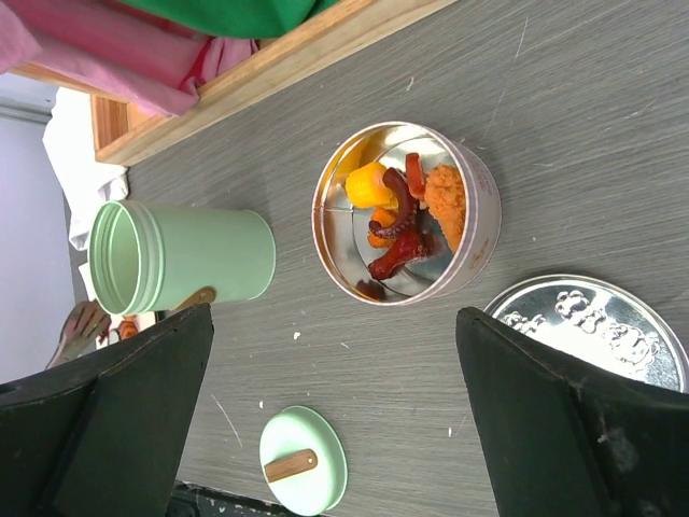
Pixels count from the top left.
(1) Along the viewing direction, how far away is the spot at (578, 282) (centimetres)?
Solution: 28.8
(2) Along the viewing direction, how far away is the food at (404, 221) (centimetres)?
Solution: 33.8
(3) Along the viewing direction, how far away is the round tin at (479, 231) (centimetres)?
Solution: 28.8
